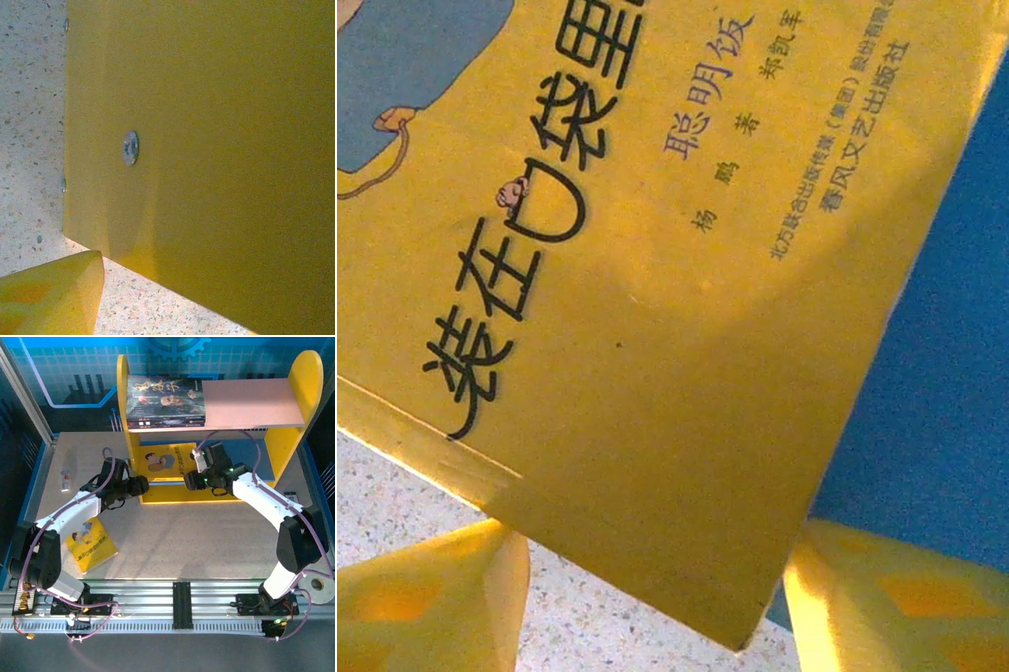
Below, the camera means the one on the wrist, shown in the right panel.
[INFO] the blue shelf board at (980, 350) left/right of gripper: Right.
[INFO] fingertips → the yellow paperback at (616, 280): 5 cm.
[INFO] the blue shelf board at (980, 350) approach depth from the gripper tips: 2 cm.
